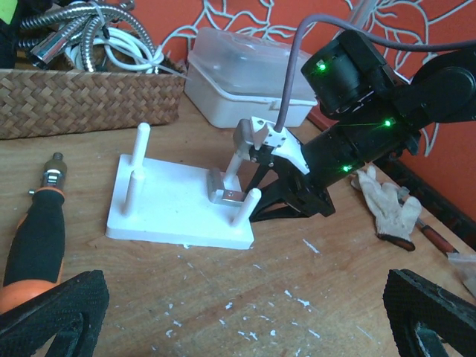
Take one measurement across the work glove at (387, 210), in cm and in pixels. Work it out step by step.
Physical span ≈ 13.3 cm
Endpoints: (351, 183), (412, 229)
Span in the image = √((412 − 351)² + (229 − 183)²) = 76 px
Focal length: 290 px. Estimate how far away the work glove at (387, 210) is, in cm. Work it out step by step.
Distance = focal length × physical span / span in the image = 290 × 13.3 / 76 = 50.8 cm
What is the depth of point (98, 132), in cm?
39.8
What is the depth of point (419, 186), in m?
0.681
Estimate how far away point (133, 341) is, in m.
0.228
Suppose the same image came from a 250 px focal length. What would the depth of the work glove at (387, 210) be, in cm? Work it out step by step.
Distance = focal length × physical span / span in the image = 250 × 13.3 / 76 = 43.8 cm
